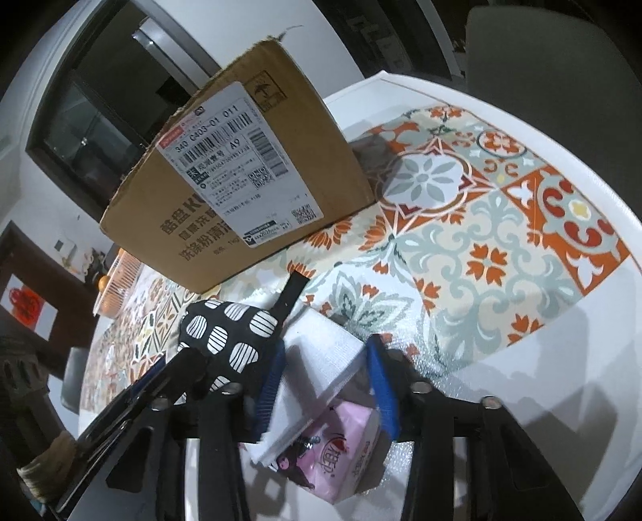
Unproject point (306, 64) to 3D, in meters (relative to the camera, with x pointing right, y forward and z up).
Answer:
(-0.095, 0.932, 1.099)

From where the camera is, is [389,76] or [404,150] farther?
[389,76]

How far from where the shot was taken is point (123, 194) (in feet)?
0.476

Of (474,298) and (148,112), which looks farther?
(148,112)

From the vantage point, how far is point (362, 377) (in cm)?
12.8

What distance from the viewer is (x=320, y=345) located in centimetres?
12.7

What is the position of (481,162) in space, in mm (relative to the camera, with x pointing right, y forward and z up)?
(131, 160, 95)

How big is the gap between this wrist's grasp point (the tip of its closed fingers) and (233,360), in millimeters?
57

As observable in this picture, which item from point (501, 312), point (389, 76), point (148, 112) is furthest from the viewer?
point (148, 112)

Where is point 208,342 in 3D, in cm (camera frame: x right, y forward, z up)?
(-7.5, 14.4, -4.3)

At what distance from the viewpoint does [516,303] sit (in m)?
0.103

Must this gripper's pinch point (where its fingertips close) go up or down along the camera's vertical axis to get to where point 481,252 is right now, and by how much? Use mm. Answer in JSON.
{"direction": "up", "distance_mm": 51}

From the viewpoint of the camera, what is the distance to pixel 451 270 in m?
0.135

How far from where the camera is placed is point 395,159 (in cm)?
21.7

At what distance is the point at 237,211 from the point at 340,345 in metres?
0.132

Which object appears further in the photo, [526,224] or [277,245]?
[277,245]

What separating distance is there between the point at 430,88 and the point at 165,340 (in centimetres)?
52.3

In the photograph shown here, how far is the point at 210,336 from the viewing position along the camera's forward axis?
146 mm

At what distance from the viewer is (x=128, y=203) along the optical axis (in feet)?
0.503

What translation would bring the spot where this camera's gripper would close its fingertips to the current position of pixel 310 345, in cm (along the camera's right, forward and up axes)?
(-0.9, 0.0, -0.1)

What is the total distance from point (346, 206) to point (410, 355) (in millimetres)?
127

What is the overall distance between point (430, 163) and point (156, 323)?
0.420 m

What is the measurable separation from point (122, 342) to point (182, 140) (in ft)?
1.681

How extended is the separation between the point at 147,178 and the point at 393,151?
9.02 inches

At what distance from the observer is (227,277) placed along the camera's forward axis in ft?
0.825

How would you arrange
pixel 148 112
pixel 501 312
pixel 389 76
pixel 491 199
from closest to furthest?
pixel 501 312 < pixel 491 199 < pixel 389 76 < pixel 148 112

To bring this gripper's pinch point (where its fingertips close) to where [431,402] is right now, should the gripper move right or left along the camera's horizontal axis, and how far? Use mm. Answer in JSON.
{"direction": "right", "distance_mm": 34}
